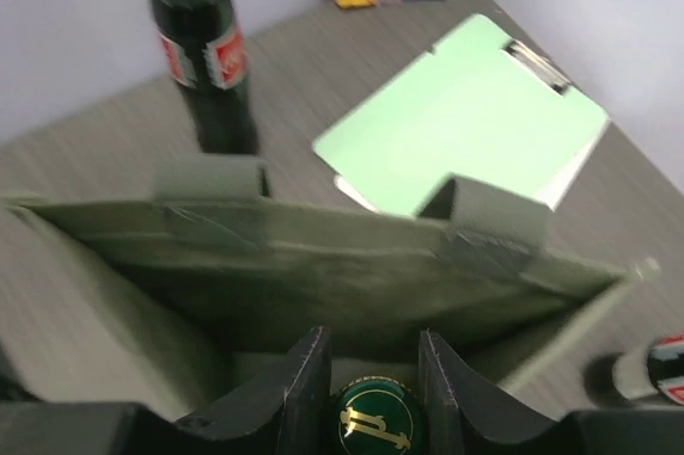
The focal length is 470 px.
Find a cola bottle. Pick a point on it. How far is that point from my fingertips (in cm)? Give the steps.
Where the fingertips would meet: at (375, 342), depth ≈ 14.9 cm
Cola bottle: at (200, 35), depth ≈ 33.6 cm
Ahead = object depth − fingertip depth = 33.6 − 14.9 = 18.7 cm
Right of the fingertips ≈ -13.1 cm
Down from the fingertips ≈ -20.0 cm
Total distance = √(ahead² + right² + down²) = √(18.7² + (-13.1)² + (-20.0)²) = 30.4 cm
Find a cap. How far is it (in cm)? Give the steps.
Pixel: (376, 414)
Edges: (329, 432), (425, 432)
Size in the image = 425 − 329 = 96 px
Real size ≈ 2.3 cm
Depth = focal length × real size / size in the image = 470 × 2.3 / 96 = 11.3 cm
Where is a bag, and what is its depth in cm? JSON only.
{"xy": [508, 297], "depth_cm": 22.8}
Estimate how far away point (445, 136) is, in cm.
54.6
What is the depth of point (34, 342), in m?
0.416
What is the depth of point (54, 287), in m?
0.434
